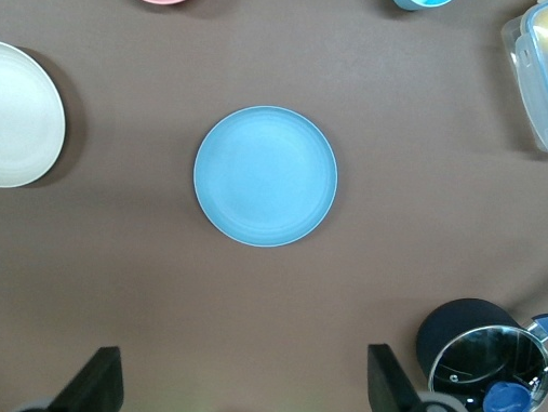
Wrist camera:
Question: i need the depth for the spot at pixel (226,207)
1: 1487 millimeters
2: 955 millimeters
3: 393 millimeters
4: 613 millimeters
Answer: 4

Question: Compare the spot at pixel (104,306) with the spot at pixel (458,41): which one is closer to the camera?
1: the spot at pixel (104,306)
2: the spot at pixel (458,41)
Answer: 2

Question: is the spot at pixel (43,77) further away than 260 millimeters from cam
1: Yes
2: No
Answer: 1

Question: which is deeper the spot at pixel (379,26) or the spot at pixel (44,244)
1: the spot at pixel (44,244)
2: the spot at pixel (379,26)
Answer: 1

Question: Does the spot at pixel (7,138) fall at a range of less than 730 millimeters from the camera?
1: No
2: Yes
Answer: 2

